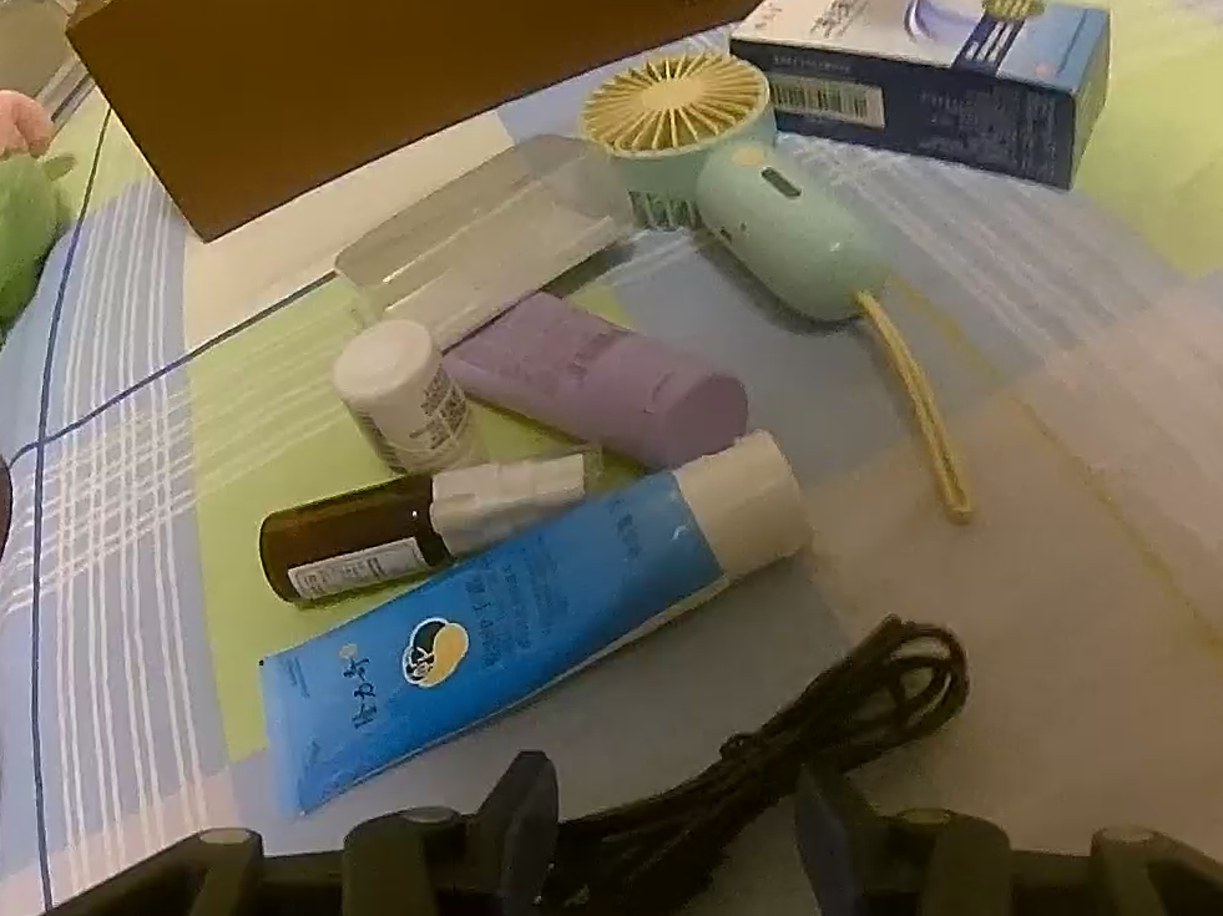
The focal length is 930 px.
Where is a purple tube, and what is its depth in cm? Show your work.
Position in the image: (546, 358)
Endpoints: (576, 436), (623, 327)
Size in the image = sqrt((623 - 576)^2 + (436 - 327)^2) = 119 px
True size ≈ 2.9 cm
Depth = focal length * true size / size in the image = 930 * 2.9 / 119 = 22.7 cm
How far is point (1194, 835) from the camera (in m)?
0.159
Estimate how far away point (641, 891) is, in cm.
15.4
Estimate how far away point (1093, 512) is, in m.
0.202
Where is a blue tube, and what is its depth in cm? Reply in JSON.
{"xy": [476, 639], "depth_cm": 20.6}
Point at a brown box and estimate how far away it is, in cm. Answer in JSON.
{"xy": [268, 31], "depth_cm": 27.9}
